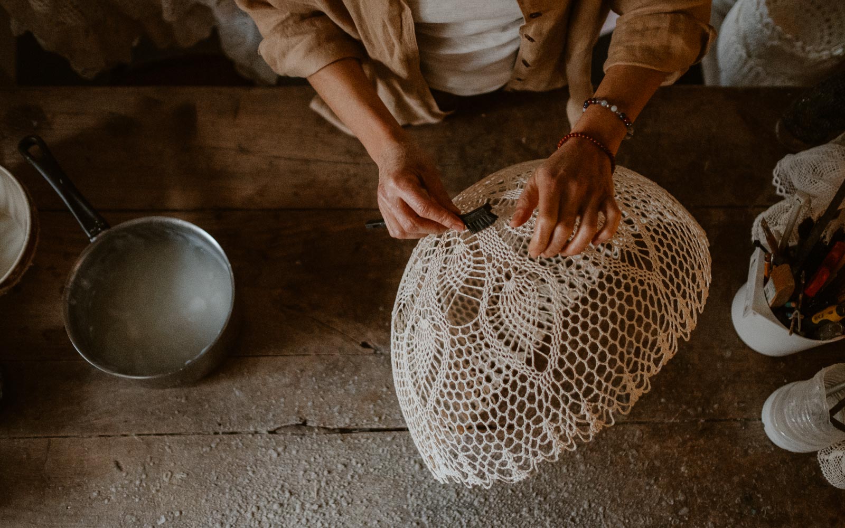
I'd like to know the distance between the metal saucepan located at (143, 290) and the crocheted lampshade located at (538, 330). Reply in plain English.
Answer:
roughly 546 millimeters
Check whether the distance from the camera to the metal saucepan is below 600 millimeters. Answer yes or no.
Answer:
No
Report the depth value at the crocheted lampshade. Reply in plain English.
Answer:
Approximately 623 millimeters.
